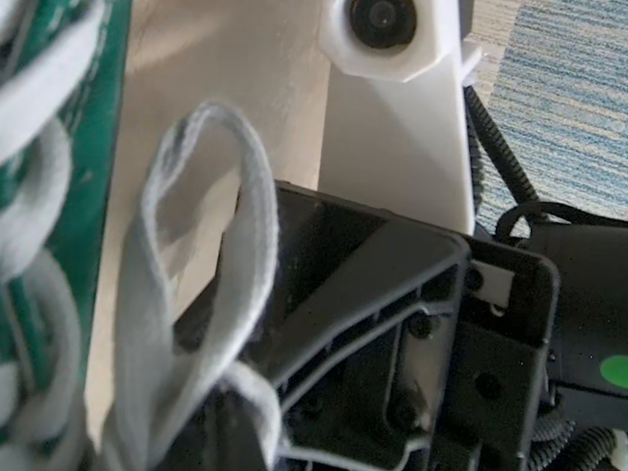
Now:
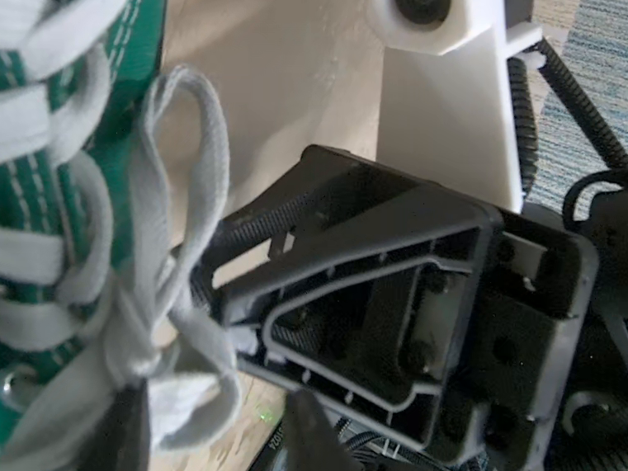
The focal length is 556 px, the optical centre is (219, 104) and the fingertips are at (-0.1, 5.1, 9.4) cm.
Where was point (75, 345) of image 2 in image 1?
out of view
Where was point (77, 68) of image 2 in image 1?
[28, 152]
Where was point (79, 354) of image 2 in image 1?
out of view
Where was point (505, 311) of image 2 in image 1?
[484, 345]
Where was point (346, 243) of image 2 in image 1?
[337, 308]
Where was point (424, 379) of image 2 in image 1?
[416, 434]
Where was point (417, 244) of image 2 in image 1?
[406, 294]
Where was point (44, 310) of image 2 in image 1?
out of view
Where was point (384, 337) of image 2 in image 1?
[369, 394]
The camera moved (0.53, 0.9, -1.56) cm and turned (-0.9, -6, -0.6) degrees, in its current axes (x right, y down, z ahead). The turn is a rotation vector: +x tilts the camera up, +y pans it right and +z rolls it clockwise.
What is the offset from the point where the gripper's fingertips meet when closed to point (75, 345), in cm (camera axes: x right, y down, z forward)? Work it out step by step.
Match in image 1: out of view, so can't triangulate
Estimated depth ≈ 9.2 cm
Right of the camera ≈ -2.4 cm
Down from the camera ≈ 3.7 cm
From the fingertips = (right, down, depth) − fingertips = (-2.4, 3.7, 9.2) − (-0.1, 5.1, 9.4) = (-2.3, -1.4, -0.2) cm
If I closed now, would that point be between the fingertips? maybe
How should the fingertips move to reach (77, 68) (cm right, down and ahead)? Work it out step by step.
Match in image 1: (28, 152)
Lens distortion: small
With the camera's turn undone = (28, 152) rotated by (0.9, 6, 0.6) degrees = (91, 140)
Shift in y = 140 − 68 = 72 px
Pixels from centre = 140 − 104 = 36 px
Depth = (focal length × move down − pixels from centre × move ahead) ÷ shift = (556 × 0.9 − 36 × (-1.56)) ÷ 72 = (500.4 − (-56.16)) ÷ 72 = 556.56 ÷ 72 = 7.7 cm
Right of the camera = (x − centre x) × depth ÷ focal length = (77 − 219) × 7.7 ÷ 556 = -2.0 cm
Down from the camera = (y − centre y) × depth ÷ focal length = (68 − 104) × 7.7 ÷ 556 = -0.5 cm
From the fingertips = (right, down, depth) − fingertips = (-2.0, -0.5, 7.7) − (-0.1, 5.1, 9.4) = (-1.9, -5.6, -1.7) cm
If I closed now, would that point be between the fingertips? no
